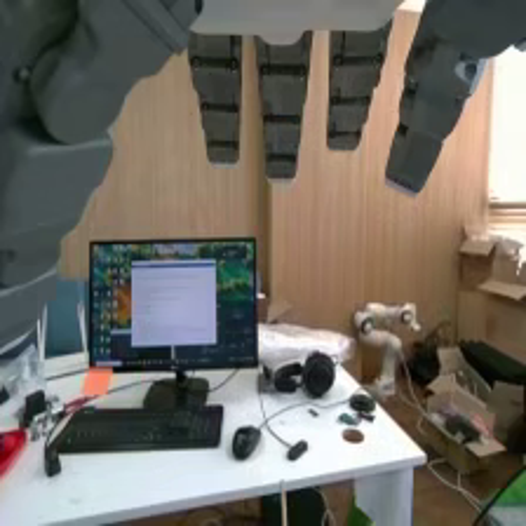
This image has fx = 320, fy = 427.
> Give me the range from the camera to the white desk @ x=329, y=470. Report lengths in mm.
765 millimetres
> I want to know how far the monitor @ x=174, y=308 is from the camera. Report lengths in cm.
103.4 centimetres
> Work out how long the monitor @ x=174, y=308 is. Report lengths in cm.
53.1 centimetres
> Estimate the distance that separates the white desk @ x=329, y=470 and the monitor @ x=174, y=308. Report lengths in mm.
583 millimetres
